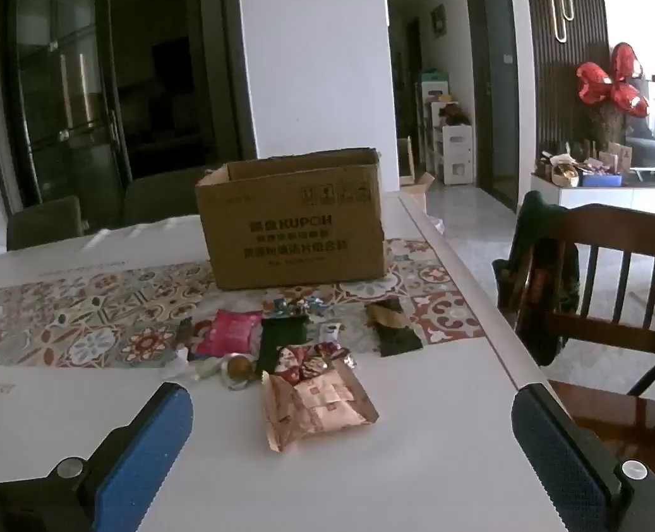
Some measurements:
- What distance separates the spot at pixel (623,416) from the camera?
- about 46.7 cm
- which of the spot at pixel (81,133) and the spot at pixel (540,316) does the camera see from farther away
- the spot at pixel (81,133)
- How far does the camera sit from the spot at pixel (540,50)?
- about 200.5 cm
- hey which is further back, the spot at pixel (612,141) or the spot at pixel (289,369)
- the spot at pixel (612,141)
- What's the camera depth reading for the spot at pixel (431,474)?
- about 23.9 cm
